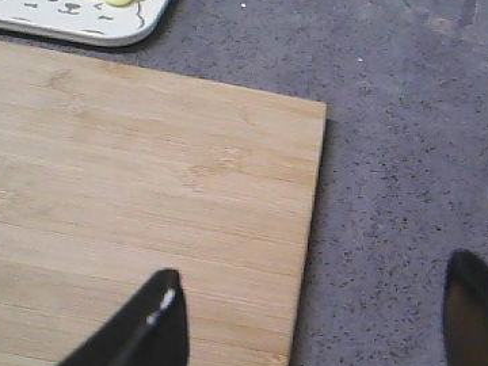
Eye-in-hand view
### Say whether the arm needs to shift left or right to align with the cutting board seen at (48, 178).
Left

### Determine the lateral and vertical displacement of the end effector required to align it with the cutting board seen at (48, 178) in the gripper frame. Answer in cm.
Left by 14.5 cm and down by 8.2 cm

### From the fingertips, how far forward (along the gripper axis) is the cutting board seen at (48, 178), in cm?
~23.2 cm

